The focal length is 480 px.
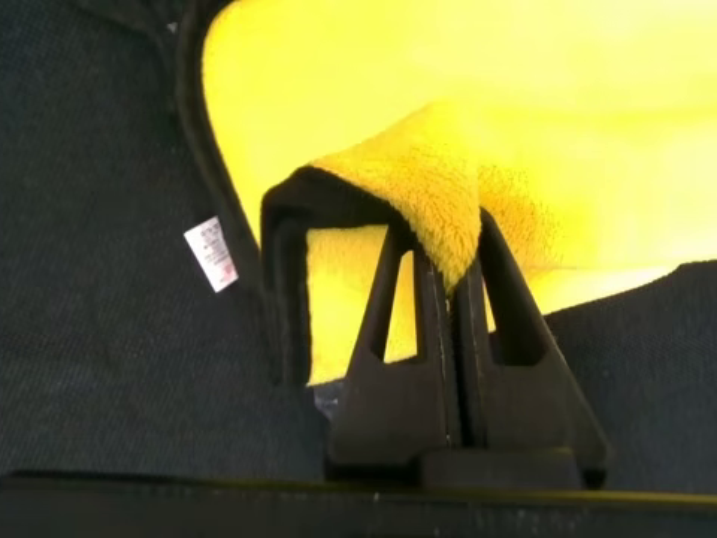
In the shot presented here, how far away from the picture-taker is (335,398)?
190mm

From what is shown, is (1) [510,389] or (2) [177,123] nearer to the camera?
(1) [510,389]

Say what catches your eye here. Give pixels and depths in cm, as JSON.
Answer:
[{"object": "small white tag", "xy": [211, 251], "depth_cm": 17.7}]

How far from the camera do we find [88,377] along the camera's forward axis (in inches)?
6.82

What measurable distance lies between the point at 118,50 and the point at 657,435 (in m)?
0.274

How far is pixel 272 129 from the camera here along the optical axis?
0.174 metres

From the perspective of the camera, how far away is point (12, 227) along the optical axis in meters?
0.165

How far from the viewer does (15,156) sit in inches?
6.41

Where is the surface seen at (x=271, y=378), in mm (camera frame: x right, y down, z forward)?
(-33, 41, 183)

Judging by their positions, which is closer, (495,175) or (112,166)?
(495,175)

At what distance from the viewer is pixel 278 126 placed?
0.175 meters

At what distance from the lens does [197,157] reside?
0.564 ft

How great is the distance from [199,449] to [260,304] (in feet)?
0.196

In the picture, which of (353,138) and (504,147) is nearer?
(504,147)

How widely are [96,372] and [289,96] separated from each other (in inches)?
4.73

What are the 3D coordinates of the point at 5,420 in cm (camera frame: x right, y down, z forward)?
(-12.2, 5.2, 17.0)

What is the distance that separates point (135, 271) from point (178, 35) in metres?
0.083

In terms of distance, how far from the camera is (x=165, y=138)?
17.0cm
